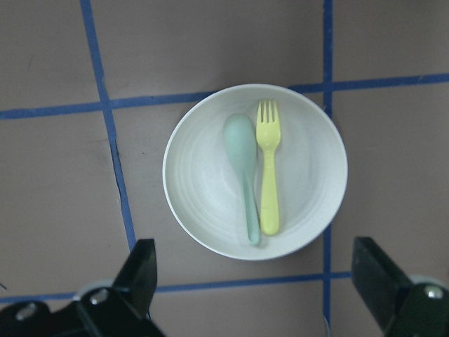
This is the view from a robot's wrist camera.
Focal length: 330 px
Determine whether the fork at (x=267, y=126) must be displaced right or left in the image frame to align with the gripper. left
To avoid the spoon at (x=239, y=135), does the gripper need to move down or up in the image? down
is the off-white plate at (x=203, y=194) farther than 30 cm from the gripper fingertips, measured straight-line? no
